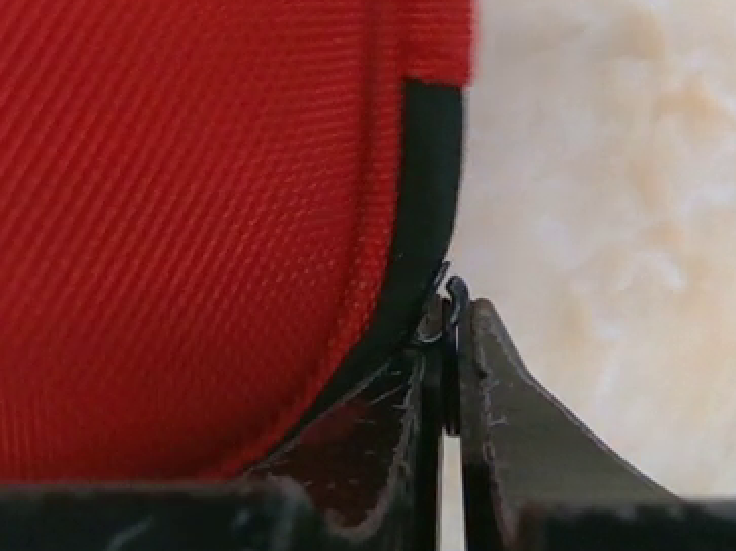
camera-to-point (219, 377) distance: 10.8 centimetres
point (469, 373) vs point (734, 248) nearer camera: point (469, 373)
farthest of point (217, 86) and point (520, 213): point (520, 213)
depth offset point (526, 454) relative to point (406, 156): -2.7 centimetres
